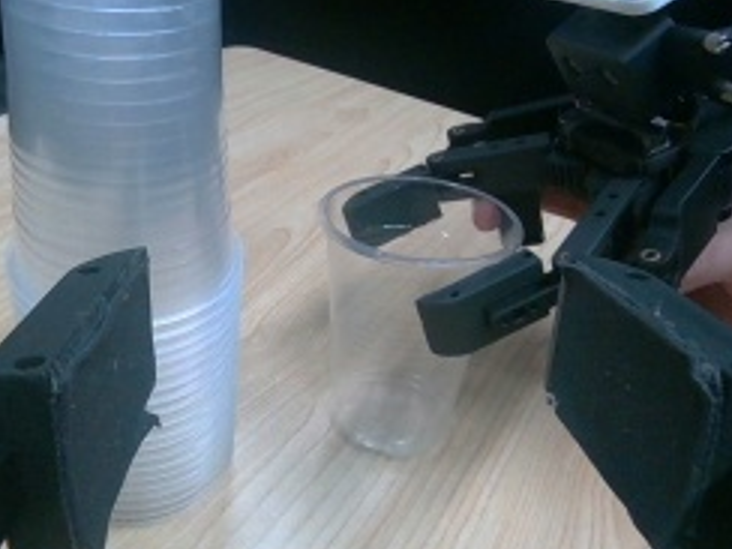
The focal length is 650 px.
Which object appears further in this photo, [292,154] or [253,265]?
[292,154]

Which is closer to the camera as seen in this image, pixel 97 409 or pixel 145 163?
pixel 97 409

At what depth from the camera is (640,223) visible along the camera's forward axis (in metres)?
0.23

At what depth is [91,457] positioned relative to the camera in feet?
0.25

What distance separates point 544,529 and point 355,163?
0.30 meters

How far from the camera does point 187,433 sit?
20.3 cm

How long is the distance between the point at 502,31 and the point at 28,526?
1.04m

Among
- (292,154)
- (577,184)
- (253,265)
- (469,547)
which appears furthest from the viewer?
(292,154)

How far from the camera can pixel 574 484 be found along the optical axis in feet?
0.88

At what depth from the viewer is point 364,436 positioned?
260mm

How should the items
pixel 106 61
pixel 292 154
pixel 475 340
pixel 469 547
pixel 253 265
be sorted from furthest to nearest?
pixel 292 154
pixel 253 265
pixel 469 547
pixel 475 340
pixel 106 61

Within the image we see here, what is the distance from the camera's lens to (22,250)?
0.546ft

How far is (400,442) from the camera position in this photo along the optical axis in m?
0.26

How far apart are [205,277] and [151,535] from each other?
99 millimetres

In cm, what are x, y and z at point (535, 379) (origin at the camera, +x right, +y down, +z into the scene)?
(7.8, 4.9, 31.6)

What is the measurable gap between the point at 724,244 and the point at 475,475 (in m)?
0.13

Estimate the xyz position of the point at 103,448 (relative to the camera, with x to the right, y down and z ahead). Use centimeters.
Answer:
(-3.4, 2.2, 8.0)

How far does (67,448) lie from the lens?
0.07m

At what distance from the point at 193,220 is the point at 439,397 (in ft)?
0.40

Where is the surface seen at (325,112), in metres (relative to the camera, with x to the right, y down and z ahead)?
(-0.036, -0.138, 0.558)

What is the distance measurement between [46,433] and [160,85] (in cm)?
10.1

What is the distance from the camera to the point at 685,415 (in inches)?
3.08

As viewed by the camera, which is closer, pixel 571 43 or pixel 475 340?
pixel 475 340
